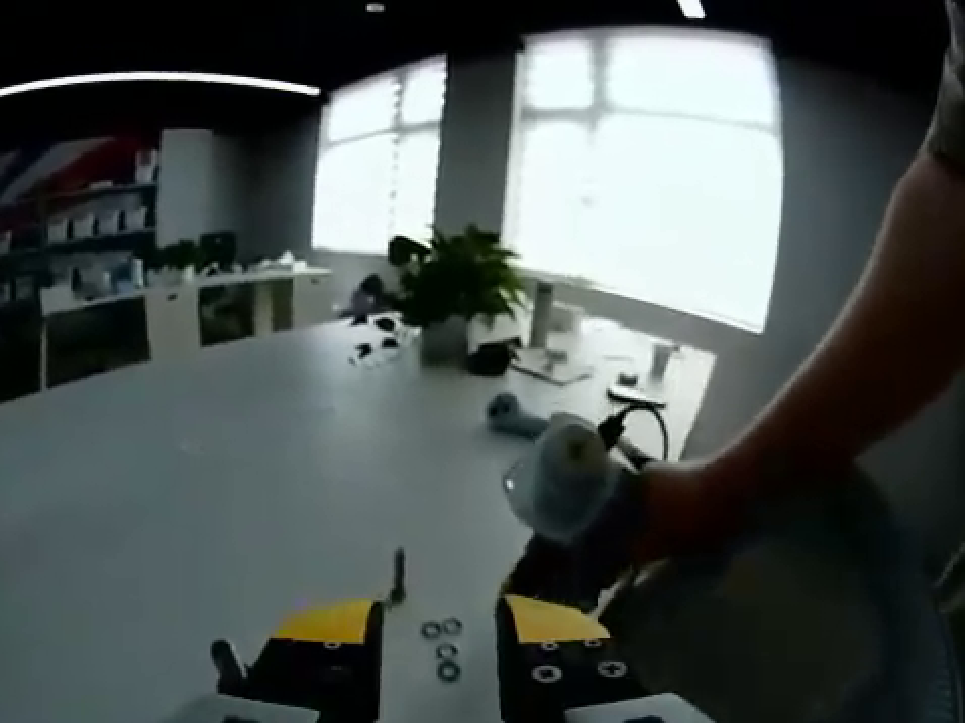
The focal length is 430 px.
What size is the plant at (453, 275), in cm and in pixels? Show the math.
Real size: about 28.6 cm
Edge pixels: (401, 282), (511, 268)
Size in the image = sqrt((511 - 401)^2 + (282 - 268)^2) = 111 px
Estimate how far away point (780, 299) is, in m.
1.706
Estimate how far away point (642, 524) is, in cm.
24.8
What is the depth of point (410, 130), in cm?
302.2
